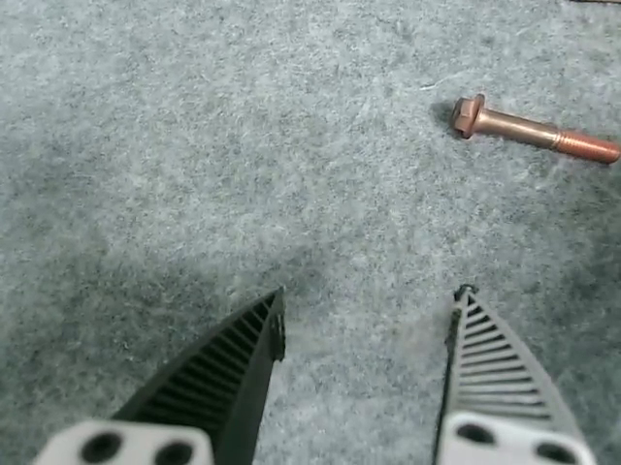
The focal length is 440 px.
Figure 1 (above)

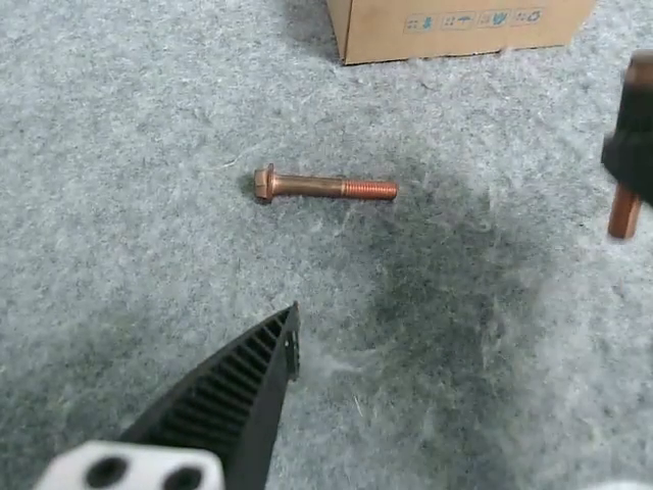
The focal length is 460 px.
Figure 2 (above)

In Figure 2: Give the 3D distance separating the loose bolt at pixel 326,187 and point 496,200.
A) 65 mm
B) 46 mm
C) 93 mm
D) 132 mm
C
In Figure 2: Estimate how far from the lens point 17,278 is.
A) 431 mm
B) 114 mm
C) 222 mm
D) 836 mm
C
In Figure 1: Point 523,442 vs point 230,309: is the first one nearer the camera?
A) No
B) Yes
B
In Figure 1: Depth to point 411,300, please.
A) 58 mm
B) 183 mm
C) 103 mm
B
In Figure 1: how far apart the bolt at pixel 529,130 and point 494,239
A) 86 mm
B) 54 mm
B
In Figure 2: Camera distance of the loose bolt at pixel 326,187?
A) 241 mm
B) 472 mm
A
